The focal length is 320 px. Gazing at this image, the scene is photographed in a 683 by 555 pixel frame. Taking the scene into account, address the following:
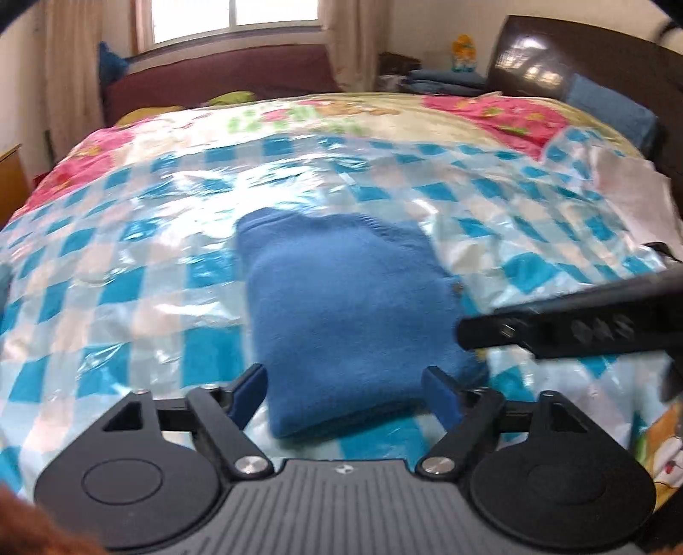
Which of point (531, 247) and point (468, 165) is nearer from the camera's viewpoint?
point (531, 247)

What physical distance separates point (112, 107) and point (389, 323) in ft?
8.145

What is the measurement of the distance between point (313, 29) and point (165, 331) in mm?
2390

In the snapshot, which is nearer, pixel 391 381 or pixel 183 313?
pixel 391 381

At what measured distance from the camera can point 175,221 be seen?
15.09 inches

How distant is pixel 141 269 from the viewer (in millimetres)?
312

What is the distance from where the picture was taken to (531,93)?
101.9 cm

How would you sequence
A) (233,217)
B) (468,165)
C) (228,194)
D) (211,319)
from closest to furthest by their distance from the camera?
(211,319) → (233,217) → (228,194) → (468,165)

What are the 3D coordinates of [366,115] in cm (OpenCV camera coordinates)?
(7.1, -54.5, 85.1)

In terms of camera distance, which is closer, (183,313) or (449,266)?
(183,313)

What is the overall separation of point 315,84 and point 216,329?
2.113 meters

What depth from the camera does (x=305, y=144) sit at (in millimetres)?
567

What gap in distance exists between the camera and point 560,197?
1.597 feet

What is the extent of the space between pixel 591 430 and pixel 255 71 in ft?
7.583

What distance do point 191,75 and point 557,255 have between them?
2287 mm

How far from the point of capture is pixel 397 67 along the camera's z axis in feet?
5.761

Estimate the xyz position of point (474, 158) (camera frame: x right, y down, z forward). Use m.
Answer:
(0.280, -0.294, 0.594)

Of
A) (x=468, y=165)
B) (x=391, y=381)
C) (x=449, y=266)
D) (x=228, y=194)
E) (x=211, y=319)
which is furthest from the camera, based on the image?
(x=468, y=165)

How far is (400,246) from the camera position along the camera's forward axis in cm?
27.8

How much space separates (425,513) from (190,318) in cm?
27.0

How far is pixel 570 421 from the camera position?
0.231 feet

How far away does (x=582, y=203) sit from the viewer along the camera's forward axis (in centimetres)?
47.6

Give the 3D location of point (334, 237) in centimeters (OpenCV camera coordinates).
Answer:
(-0.9, -5.8, 31.2)
